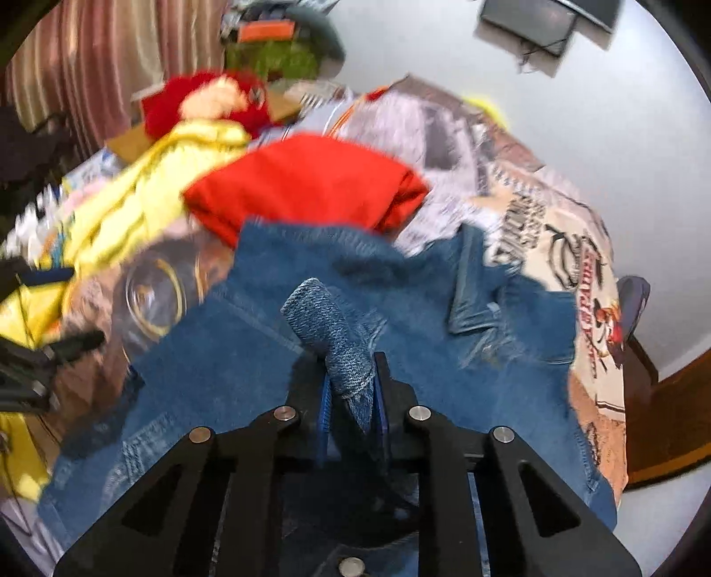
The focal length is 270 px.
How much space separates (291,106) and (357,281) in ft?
2.33

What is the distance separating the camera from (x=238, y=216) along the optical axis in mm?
268

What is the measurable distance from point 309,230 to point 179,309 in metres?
0.15

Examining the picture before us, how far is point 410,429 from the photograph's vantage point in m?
0.07

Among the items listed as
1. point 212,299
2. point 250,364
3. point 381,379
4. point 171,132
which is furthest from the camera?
point 171,132

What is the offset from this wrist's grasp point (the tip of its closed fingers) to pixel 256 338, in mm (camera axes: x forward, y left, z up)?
(66, 69, 3)

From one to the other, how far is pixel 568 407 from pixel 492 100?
1345 mm

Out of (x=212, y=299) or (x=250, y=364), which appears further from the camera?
(x=212, y=299)

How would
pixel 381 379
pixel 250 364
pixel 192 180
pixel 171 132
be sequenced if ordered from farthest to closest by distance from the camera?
pixel 171 132 > pixel 192 180 > pixel 250 364 > pixel 381 379

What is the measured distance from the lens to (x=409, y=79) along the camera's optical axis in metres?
0.49

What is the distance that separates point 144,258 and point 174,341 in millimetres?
130

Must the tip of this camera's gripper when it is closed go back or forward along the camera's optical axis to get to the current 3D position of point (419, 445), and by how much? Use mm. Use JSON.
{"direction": "back", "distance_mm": 64}

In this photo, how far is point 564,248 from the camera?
368 millimetres

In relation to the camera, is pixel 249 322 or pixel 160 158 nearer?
pixel 249 322

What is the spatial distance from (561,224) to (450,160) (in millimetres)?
251

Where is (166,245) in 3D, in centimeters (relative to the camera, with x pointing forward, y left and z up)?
(26.1, 20.5, 5.6)

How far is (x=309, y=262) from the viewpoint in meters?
0.23

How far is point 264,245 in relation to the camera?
0.24m

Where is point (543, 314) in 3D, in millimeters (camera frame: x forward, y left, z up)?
(227, -200, -21)

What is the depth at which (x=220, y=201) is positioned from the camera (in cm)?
27.3

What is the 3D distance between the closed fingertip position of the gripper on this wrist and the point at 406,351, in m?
0.08

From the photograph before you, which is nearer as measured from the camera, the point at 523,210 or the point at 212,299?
the point at 212,299

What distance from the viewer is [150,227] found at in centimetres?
26.5

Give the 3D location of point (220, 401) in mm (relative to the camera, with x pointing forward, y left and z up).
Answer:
(159, 84, -72)

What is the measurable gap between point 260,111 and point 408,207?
425 mm

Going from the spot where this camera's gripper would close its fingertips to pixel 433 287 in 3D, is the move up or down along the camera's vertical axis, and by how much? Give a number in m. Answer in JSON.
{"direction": "up", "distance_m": 0.042}

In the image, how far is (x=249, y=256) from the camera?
236mm
